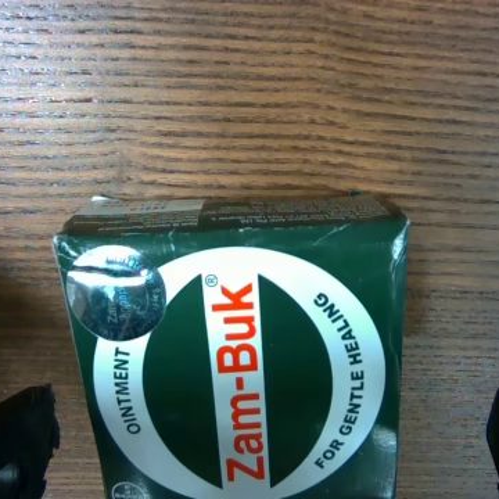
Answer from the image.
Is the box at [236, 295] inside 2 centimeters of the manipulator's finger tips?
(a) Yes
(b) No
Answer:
b
